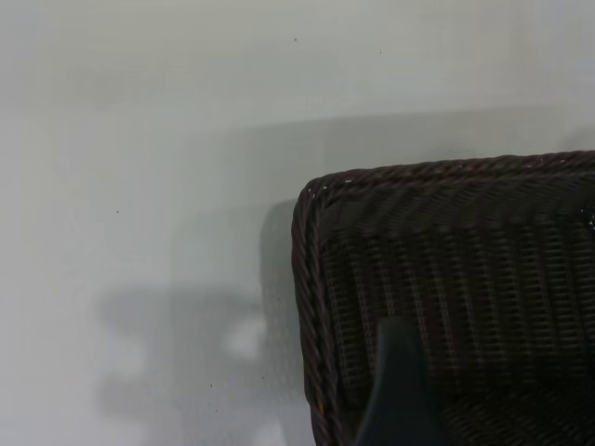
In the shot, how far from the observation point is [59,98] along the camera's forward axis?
0.406 m

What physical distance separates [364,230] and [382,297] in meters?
0.048

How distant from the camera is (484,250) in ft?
1.336

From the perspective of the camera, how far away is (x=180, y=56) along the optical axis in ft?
1.389

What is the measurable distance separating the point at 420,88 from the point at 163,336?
265 millimetres

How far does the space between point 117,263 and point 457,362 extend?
0.240 meters

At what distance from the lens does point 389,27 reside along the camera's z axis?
44.8cm

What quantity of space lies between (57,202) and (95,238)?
36 millimetres

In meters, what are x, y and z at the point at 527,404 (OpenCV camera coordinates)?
(0.144, 0.113, 0.372)

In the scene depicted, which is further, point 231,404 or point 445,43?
point 445,43

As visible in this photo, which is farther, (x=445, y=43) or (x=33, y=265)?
(x=445, y=43)

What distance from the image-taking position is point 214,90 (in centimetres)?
42.6

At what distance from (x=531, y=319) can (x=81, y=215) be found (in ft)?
1.047

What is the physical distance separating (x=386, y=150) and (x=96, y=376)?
254 mm

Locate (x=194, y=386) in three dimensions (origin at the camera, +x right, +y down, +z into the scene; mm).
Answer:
(-72, 104, 379)

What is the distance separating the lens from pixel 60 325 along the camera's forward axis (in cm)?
37.2

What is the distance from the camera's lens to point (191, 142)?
41.9cm

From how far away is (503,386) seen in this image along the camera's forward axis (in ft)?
1.266

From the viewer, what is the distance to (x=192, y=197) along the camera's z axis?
411 millimetres

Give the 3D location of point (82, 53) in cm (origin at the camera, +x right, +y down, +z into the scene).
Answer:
(-15.9, -12.7, 41.2)
